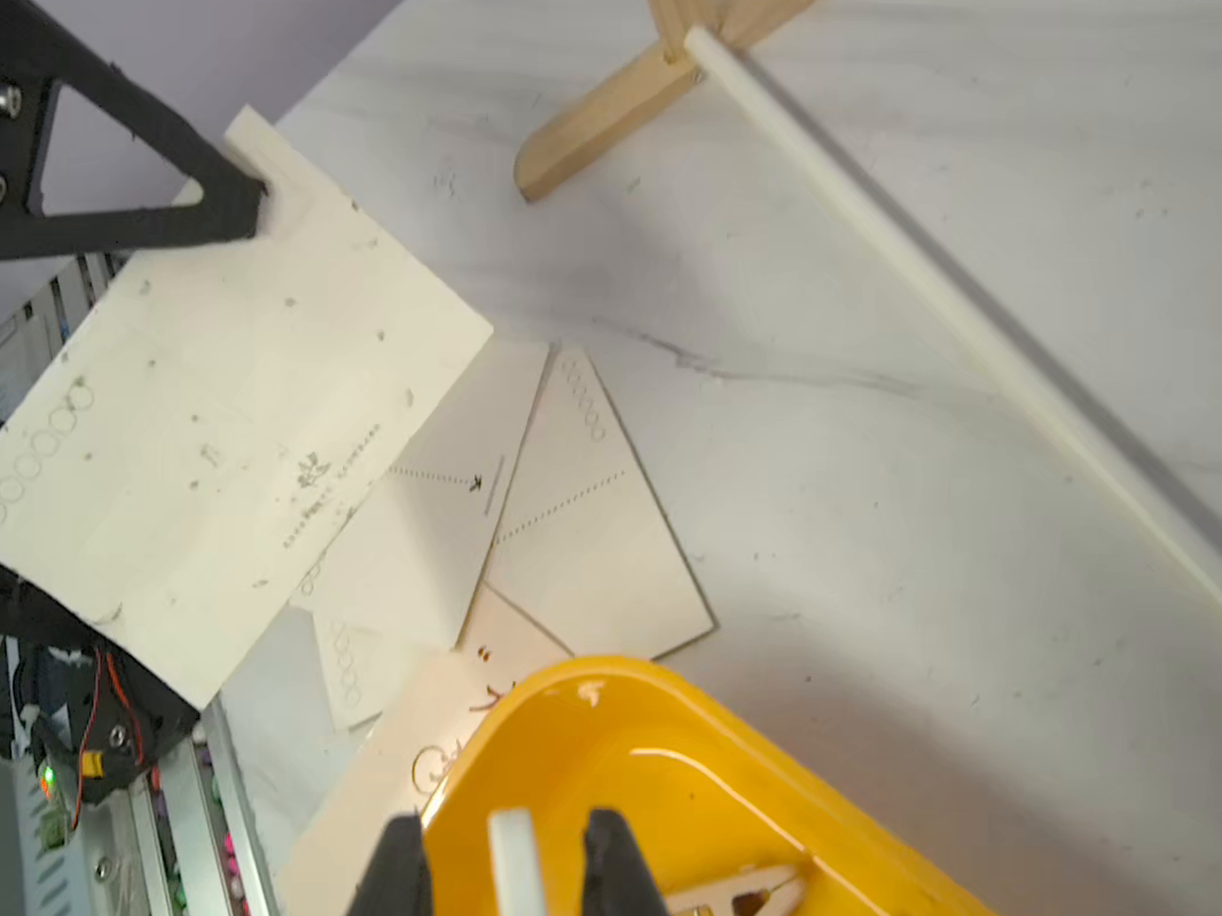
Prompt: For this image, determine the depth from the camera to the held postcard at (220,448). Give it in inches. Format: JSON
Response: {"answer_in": 9.2}

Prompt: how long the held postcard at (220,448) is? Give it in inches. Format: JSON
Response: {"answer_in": 5.6}

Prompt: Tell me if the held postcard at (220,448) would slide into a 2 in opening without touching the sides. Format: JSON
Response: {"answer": false}

